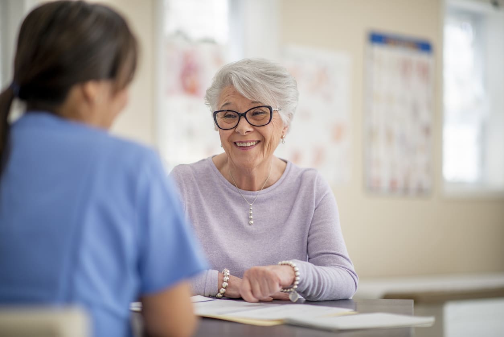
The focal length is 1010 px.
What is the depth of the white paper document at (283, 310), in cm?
186.0
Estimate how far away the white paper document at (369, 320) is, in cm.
175.6
